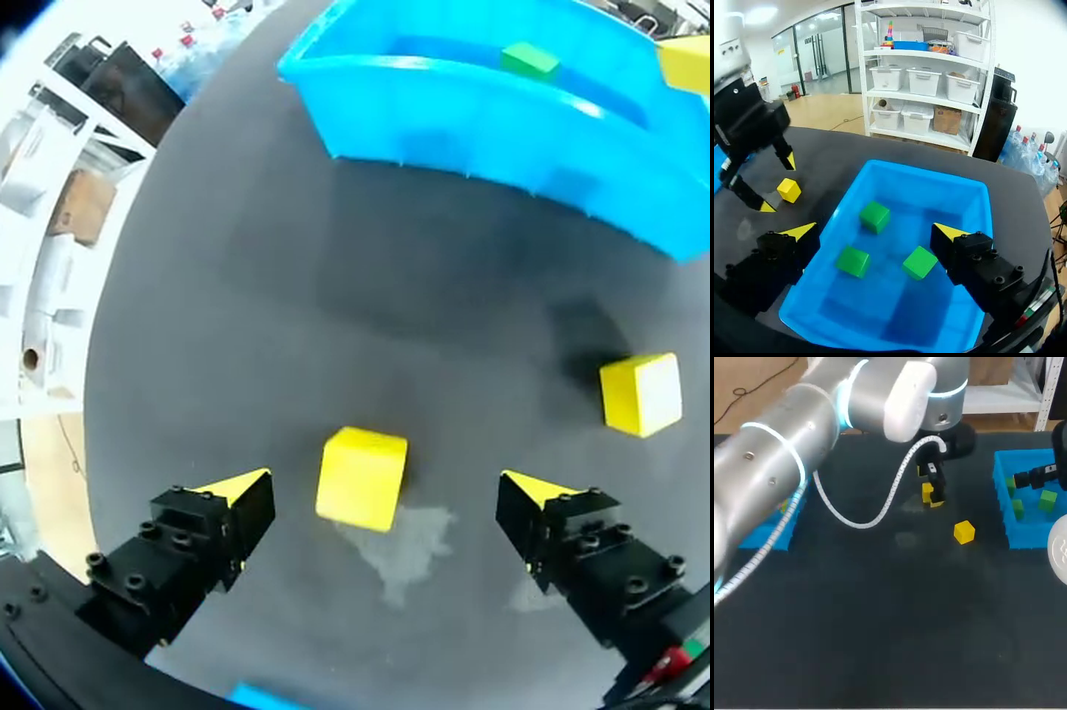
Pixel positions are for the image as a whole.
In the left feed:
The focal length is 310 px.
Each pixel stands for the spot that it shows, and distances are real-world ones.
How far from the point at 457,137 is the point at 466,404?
0.394 feet

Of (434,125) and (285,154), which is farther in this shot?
(285,154)

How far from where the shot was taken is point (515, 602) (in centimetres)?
11.7

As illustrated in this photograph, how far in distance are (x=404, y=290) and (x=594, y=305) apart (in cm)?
9.9

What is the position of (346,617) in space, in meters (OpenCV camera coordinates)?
(-0.009, 0.154, 0.135)

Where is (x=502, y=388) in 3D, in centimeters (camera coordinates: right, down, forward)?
(6.6, 1.5, 12.9)

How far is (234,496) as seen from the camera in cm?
8.1

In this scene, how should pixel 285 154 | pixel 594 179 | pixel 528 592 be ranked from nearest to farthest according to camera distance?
pixel 594 179
pixel 528 592
pixel 285 154

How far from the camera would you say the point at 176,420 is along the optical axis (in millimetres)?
160

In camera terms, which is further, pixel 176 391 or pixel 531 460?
pixel 176 391

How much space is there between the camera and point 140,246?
0.177 meters

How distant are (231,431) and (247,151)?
0.173 meters

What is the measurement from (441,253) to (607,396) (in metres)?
0.108

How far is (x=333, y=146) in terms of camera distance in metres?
0.135

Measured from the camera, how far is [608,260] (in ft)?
0.392

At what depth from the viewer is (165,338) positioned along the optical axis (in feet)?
0.542

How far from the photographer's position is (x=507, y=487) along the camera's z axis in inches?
3.49
